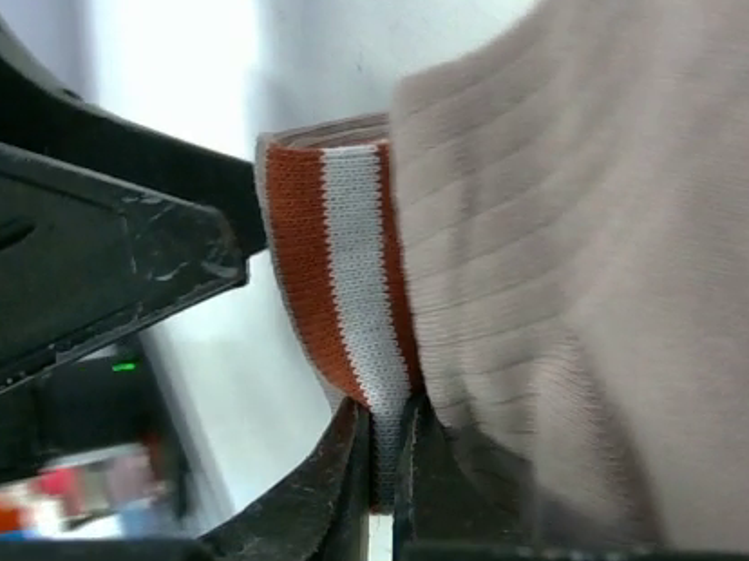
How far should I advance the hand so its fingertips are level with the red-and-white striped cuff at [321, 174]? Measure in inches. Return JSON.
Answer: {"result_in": 0.8}
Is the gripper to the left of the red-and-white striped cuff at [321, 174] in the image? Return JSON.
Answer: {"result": false}
